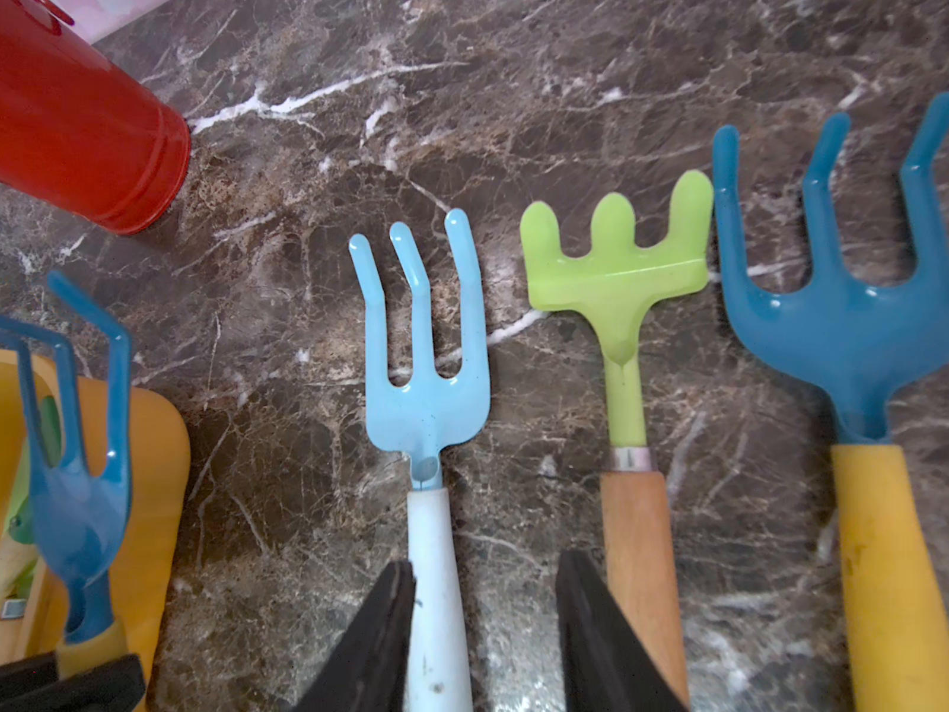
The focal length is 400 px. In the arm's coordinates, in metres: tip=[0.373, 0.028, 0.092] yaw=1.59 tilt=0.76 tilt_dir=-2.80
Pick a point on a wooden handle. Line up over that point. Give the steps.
Wooden handle: at (634, 495)
Where the gripper would land: (540, 534)
Offset right in the image ~ 0.037 m
Offset up in the image ~ 0.017 m
Image right, in the arm's axes = (cos(yaw), sin(yaw)) = (cos(1.59), sin(1.59)) = (-0.019, 1.000)
Image up, in the arm's axes = (-sin(yaw), cos(yaw)) = (-1.000, -0.019)
Move = offset right * image right + offset up * image up = 0.037 * (-0.019, 1.000) + 0.017 * (-1.000, -0.019) = (-0.018, 0.037) m
New position = tip + move = (0.373, 0.028) + (-0.018, 0.037) = (0.355, 0.065) m
Distance to move = sqrt((-0.018)**2 + 0.037**2) = 0.041 m
Lined up already (within 0.02 m)? 0.041 >= 0.02, so no
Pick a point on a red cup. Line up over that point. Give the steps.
Red cup: at (25, 110)
Where the gripper would land: (540, 534)
Offset right in the image ~ -0.240 m
Offset up in the image ~ 0.186 m
Image right, in the arm's axes = (cos(yaw), sin(yaw)) = (cos(1.59), sin(1.59)) = (-0.019, 1.000)
Image up, in the arm's axes = (-sin(yaw), cos(yaw)) = (-1.000, -0.019)
Move = offset right * image right + offset up * image up = -0.240 * (-0.019, 1.000) + 0.186 * (-1.000, -0.019) = (-0.181, -0.244) m
New position = tip + move = (0.373, 0.028) + (-0.181, -0.244) = (0.192, -0.216) m
Distance to move = sqrt((-0.181)**2 + (-0.244)**2) = 0.304 m
Lined up already (within 0.02 m)? 0.304 >= 0.02, so no
